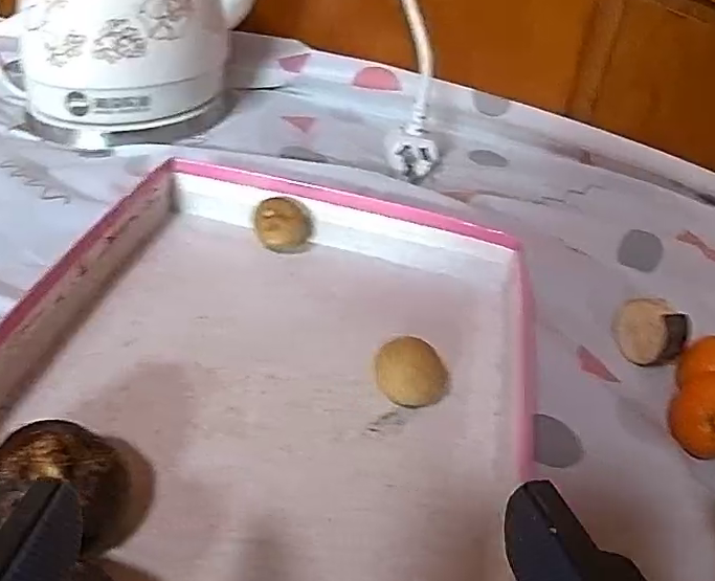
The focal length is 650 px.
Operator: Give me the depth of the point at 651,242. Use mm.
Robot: about 374 millimeters
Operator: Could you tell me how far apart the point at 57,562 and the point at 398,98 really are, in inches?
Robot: about 17.2 inches
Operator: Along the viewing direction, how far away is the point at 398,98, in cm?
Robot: about 47.6 centimeters
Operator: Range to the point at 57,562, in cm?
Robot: about 9.1 centimeters
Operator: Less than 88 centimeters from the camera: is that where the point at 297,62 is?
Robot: yes
